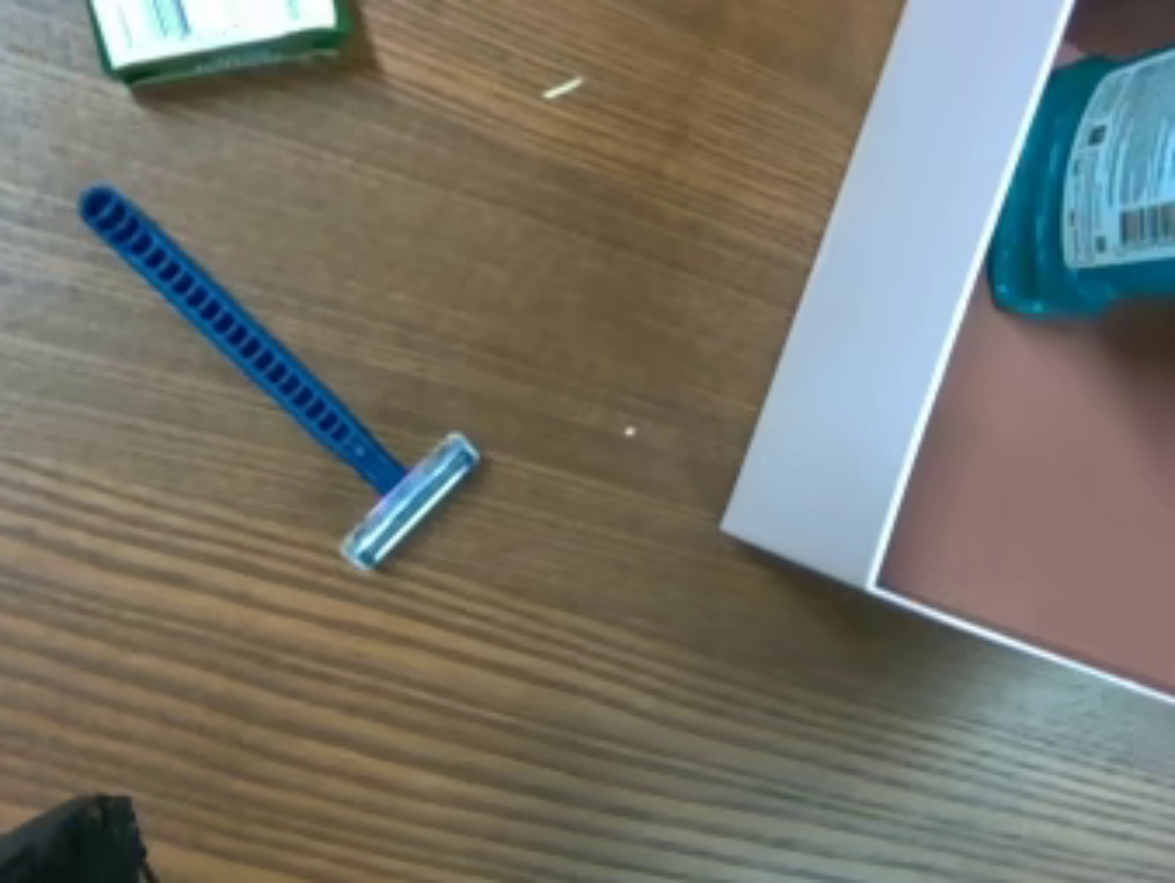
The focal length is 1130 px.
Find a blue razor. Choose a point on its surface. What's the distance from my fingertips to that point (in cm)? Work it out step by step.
Where the fingertips would meet: at (679, 855), depth ~ 9.5 cm
Blue razor: at (415, 488), depth ~ 29.9 cm
Forward = object depth - fingertip depth = 29.9 - 9.5 = 20.4 cm
Right of the fingertips ~ -7.2 cm
Down from the fingertips ~ -2.5 cm
Straight-line distance = sqrt(forward**2 + right**2 + down**2) = sqrt(20.4**2 + (-7.2)**2 + (-2.5)**2) = 21.8 cm
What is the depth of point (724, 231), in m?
0.334
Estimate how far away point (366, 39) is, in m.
0.298
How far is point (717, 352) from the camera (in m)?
0.336
